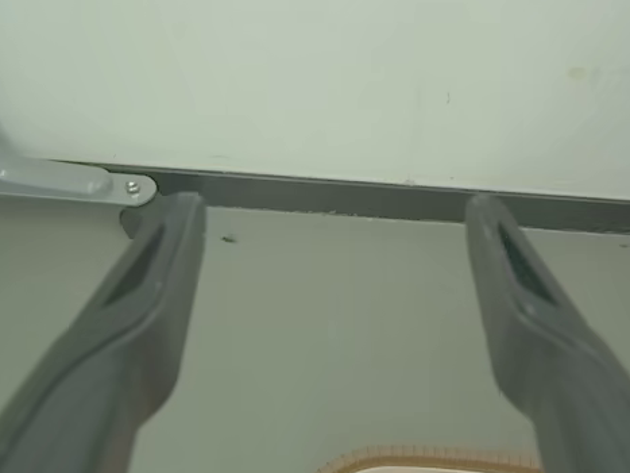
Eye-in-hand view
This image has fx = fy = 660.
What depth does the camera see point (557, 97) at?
650 mm.
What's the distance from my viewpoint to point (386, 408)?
602 mm.
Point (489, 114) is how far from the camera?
670 mm.
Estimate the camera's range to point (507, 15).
593 mm.
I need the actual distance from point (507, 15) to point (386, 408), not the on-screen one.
377 mm.
